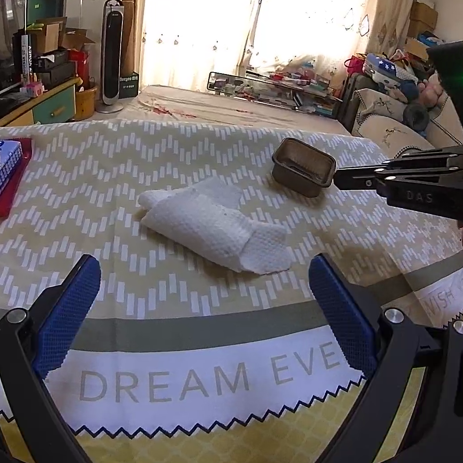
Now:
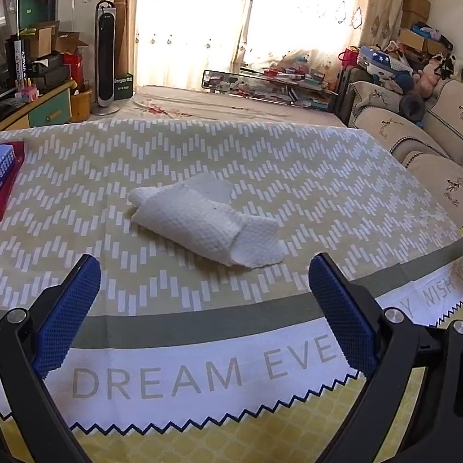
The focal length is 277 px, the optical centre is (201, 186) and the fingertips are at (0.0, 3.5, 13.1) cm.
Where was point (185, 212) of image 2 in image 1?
[196, 217]
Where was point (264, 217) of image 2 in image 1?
[273, 224]
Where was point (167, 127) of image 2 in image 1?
[177, 129]
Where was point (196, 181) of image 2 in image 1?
[206, 186]
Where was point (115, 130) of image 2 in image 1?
[125, 131]
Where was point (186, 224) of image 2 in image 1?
[198, 229]
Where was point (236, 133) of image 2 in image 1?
[245, 139]
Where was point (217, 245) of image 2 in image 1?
[228, 251]
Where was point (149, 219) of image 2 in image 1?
[159, 222]
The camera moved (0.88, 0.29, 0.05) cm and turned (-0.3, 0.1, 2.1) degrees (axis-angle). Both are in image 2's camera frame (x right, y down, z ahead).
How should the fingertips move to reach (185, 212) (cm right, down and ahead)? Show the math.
In image 1: (196, 217)
Lens distortion: small
Corrected for the turn = (196, 217) rotated by (0.3, -0.1, -2.1) degrees = (197, 216)
Shift in x = 197 - 185 = 12 px
Pixels from centre = 197 - 201 = -4 px
Depth = (focal length * move right - pixels from centre * move ahead) / shift = (277 * 0.88 - (-4) * 0.05) / 12 = (243.76 - (-0.2)) / 12 = 243.96 / 12 = 20.3 cm
Right of the camera = (x - centre x) * depth / focal length = (185 - 201) * 20.3 / 277 = -1.2 cm
Down from the camera = (y - centre y) * depth / focal length = (212 - 186) * 20.3 / 277 = 1.9 cm
Offset = (right, down, depth) - fingertips = (-1.2, 1.9, 20.3) - (0.0, 3.5, 13.1) = (-1.2, -1.6, 7.2) cm
Is that point where the fingertips would close? no
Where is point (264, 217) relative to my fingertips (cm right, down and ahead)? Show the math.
In image 1: (273, 224)
Lens distortion: small
Corrected for the turn = (273, 224) rotated by (0.3, -0.1, -2.1) degrees = (274, 220)
Shift in x = 274 - 264 = 10 px
Pixels from centre = 274 - 201 = 73 px
Depth = (focal length * move right - pixels from centre * move ahead) / shift = (277 * 0.88 - 73 * 0.05) / 10 = (243.76 - 3.65) / 10 = 240.11 / 10 = 24.0 cm
Right of the camera ≈ 5.6 cm
Down from the camera ≈ 2.8 cm
Offset = (right, down, depth) - fingertips = (5.6, 2.8, 24.0) - (0.0, 3.5, 13.1) = (5.6, -0.7, 10.9) cm
Is that point where the fingertips would close? no
